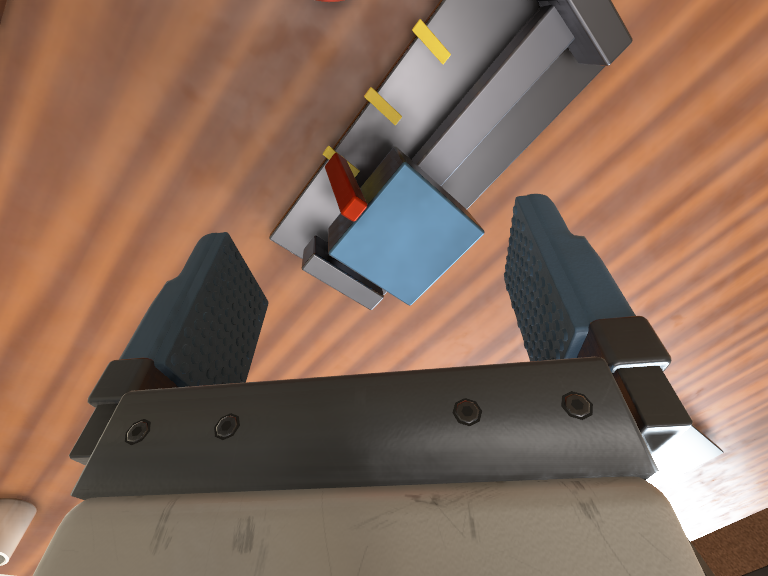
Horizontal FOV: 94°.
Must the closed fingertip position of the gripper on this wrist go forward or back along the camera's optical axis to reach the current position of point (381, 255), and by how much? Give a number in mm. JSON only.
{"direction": "forward", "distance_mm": 104}

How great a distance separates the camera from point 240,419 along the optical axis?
66 mm

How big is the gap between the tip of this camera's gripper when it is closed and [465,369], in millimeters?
72

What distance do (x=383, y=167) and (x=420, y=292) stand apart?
0.291 feet

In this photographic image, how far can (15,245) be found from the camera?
295 mm

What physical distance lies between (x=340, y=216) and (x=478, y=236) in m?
0.095

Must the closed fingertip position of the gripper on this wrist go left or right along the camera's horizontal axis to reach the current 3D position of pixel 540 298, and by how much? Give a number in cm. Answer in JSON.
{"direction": "right", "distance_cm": 4.6}

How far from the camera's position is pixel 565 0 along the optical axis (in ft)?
0.653

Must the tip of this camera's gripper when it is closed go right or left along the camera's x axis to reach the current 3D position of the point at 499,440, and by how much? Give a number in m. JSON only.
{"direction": "right", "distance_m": 0.022}

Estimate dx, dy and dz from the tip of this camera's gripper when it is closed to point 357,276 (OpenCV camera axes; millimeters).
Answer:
(-18, 2, 157)

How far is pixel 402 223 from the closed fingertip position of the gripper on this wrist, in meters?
0.099

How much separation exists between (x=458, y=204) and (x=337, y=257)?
0.090m

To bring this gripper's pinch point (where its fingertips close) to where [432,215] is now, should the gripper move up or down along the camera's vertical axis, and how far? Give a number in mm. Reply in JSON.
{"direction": "up", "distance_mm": 34}

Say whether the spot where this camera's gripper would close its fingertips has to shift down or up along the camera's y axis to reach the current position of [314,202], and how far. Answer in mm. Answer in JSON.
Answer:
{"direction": "up", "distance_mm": 58}

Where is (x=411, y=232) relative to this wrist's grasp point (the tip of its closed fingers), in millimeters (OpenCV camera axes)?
(21, -24, 98)

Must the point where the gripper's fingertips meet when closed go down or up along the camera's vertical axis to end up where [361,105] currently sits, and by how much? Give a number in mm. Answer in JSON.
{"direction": "up", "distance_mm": 126}

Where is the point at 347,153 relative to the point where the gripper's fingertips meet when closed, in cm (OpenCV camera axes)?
(-2.4, -9.1, 14.2)

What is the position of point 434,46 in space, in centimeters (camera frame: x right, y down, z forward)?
(3.4, -16.1, 24.0)

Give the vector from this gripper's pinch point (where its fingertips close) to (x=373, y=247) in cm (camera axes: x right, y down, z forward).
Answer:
(-0.3, -1.5, 10.0)

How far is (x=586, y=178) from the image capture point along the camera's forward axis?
1.071 feet
